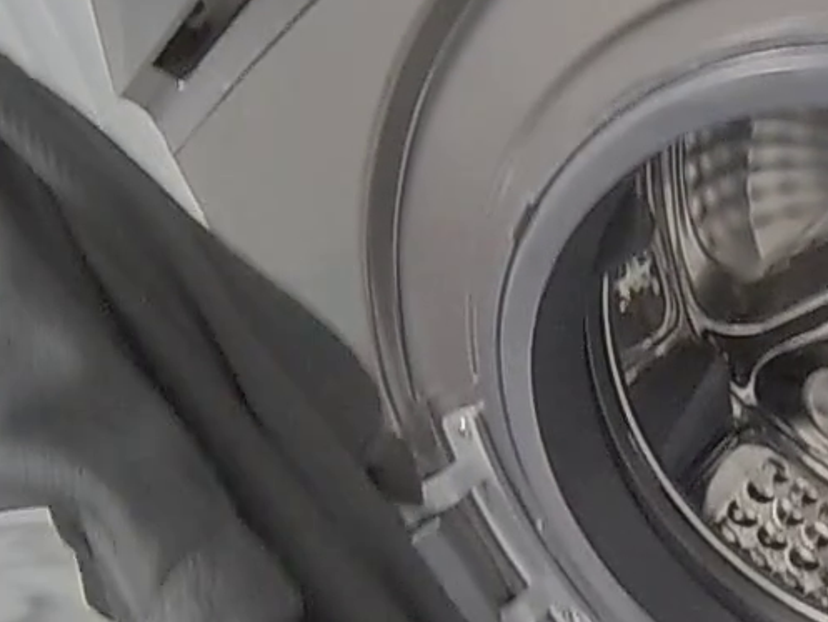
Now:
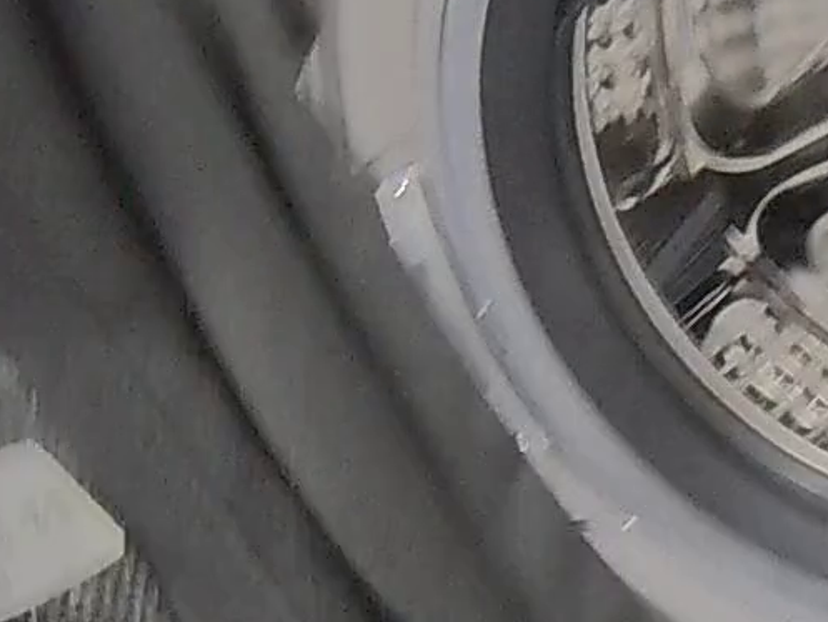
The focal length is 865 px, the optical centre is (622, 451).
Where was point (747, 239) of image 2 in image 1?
[747, 393]
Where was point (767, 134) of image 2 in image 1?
[762, 303]
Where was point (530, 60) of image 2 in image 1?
[570, 329]
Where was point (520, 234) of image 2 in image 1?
[570, 471]
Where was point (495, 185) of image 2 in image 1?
[548, 437]
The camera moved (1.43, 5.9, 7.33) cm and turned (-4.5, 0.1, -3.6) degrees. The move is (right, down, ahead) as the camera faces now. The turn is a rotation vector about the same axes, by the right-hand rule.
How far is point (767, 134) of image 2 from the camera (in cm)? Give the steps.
Same point in image 1: (762, 303)
Lens distortion: too large to triangulate
Estimated depth ≈ 55.6 cm
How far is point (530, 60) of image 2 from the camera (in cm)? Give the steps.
Same point in image 1: (570, 329)
Lens distortion: too large to triangulate
Estimated depth ≈ 29.5 cm
